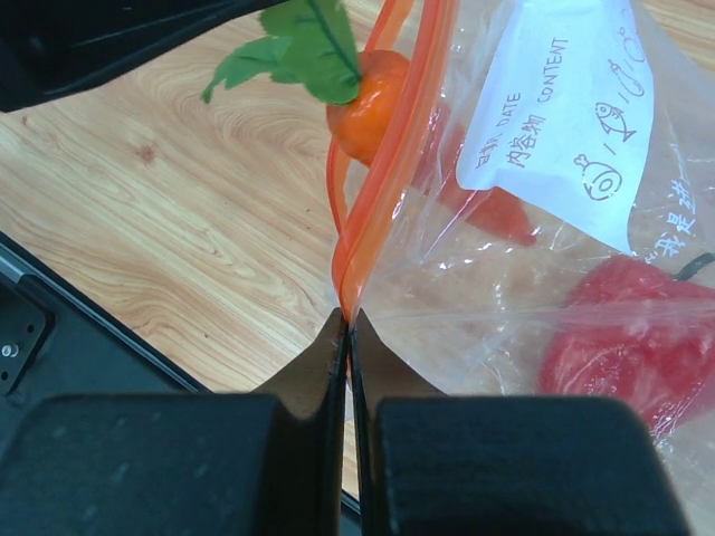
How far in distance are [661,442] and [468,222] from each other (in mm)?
154

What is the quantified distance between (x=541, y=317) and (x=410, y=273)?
79 millimetres

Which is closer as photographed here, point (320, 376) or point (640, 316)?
point (320, 376)

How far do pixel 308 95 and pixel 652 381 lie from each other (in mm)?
271

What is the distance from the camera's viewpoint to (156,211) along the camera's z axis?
12.54 inches

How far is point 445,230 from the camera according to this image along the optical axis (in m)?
0.265

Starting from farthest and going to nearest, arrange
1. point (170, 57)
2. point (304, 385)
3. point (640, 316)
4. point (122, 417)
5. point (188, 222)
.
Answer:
point (170, 57) → point (188, 222) → point (640, 316) → point (304, 385) → point (122, 417)

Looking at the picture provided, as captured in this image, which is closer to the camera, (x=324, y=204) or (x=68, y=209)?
(x=324, y=204)

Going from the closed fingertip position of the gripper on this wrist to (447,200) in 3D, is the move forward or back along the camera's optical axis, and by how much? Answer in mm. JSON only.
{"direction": "forward", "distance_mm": 117}

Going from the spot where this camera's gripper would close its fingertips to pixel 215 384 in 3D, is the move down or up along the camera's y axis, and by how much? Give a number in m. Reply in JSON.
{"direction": "down", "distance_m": 0.059}

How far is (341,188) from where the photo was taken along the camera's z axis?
0.285 m

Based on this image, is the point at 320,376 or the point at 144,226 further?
the point at 144,226

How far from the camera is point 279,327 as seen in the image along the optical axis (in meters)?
0.283

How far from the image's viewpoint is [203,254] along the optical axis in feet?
0.998

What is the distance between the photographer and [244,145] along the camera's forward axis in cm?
30.8

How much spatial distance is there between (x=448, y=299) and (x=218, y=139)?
0.199 meters

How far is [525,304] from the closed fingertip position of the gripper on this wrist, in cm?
14.2

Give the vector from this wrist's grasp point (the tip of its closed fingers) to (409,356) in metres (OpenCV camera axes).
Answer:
(0.036, 0.035, 0.114)

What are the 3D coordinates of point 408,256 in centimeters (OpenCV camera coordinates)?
(3.5, -0.6, 26.9)

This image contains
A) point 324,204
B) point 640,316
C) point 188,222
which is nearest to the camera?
point 640,316

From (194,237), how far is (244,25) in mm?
164

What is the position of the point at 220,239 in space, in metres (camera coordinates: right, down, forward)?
(-0.092, -0.019, 0.302)

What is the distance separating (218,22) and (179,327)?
0.234m

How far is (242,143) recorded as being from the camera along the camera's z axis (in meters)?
0.308

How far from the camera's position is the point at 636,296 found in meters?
0.229

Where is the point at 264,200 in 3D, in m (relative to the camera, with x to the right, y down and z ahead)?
(-0.061, -0.045, 0.298)

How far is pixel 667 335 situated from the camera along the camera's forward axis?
0.222 m
